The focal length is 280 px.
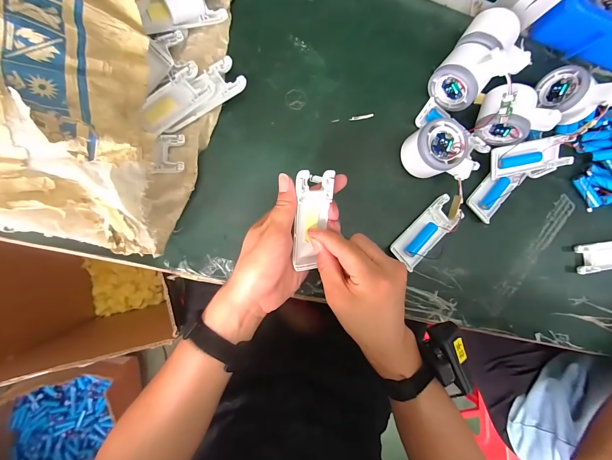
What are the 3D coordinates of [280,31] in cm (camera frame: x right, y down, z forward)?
(-3.1, -23.9, 34.0)

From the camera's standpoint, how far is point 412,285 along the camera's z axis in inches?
13.97

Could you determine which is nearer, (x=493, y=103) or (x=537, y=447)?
(x=493, y=103)

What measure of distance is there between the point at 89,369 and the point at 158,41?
905 mm

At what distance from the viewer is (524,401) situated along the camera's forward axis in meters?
0.57

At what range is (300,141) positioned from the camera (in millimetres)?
340

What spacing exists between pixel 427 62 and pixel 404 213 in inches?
7.75

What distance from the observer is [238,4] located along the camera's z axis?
331mm

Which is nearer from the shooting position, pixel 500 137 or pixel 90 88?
pixel 90 88

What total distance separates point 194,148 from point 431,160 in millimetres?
258

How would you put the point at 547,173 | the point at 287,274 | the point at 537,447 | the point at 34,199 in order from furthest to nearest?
the point at 537,447 > the point at 547,173 > the point at 287,274 > the point at 34,199

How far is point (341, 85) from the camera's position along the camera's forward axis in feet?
1.15

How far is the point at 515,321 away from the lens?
37.7 cm

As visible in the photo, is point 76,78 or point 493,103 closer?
point 76,78

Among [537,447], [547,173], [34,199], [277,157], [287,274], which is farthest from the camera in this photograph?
[537,447]

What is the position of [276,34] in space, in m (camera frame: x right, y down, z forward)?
(-0.036, -0.236, 0.339)

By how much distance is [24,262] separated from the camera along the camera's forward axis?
0.70 metres

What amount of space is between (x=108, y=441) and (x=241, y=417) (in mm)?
155

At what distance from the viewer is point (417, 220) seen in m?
0.36

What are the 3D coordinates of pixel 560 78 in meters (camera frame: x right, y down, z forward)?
(0.325, -0.194, 0.359)

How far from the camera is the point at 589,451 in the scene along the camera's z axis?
1.188 feet

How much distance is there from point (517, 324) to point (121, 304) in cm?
109.6

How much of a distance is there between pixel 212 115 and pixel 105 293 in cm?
92.6
